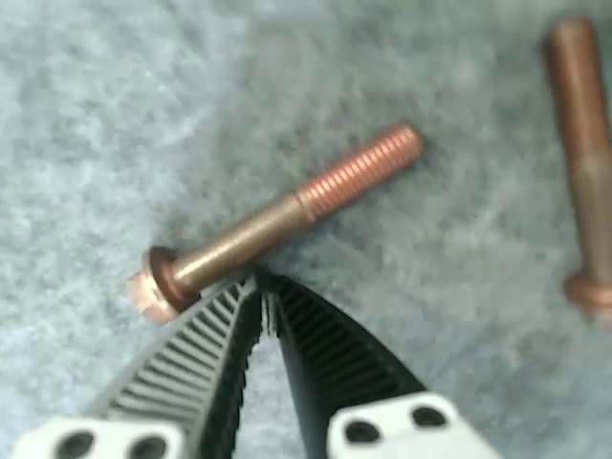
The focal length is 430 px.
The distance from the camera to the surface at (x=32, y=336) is 13.1 centimetres.
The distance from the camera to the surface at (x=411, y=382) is 8.6 centimetres.
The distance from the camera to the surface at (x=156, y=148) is 10.7 centimetres.
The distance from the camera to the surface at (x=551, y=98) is 10.3 centimetres.
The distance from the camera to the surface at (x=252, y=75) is 10.0 centimetres.
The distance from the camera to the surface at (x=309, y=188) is 10.7 centimetres.
